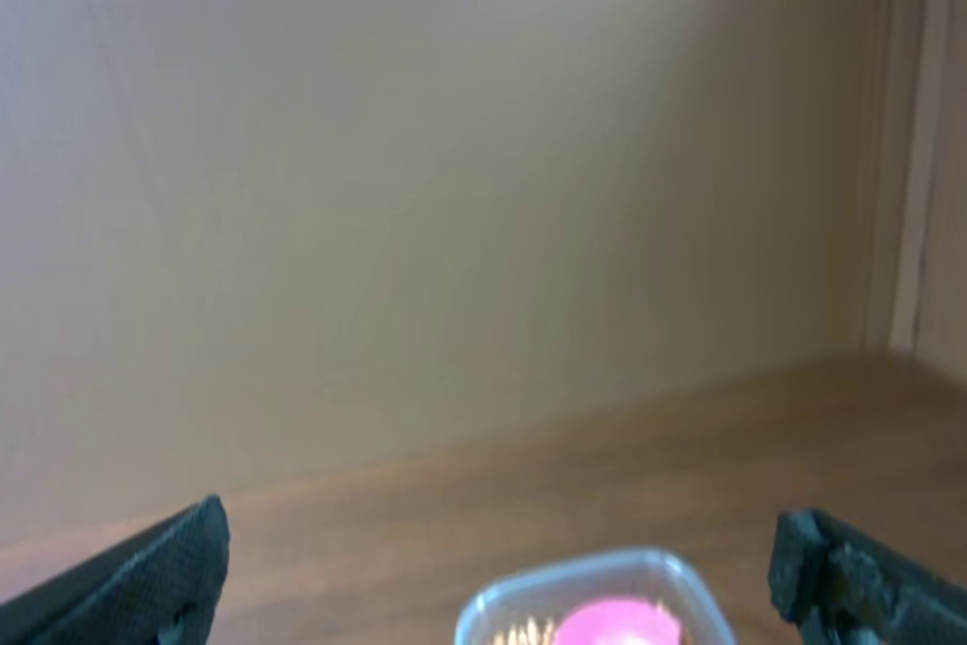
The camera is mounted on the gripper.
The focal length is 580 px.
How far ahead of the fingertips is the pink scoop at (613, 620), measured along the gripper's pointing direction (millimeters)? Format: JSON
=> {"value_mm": 188}
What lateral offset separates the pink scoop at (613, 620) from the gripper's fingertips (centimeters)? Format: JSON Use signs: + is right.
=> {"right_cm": 6.6}
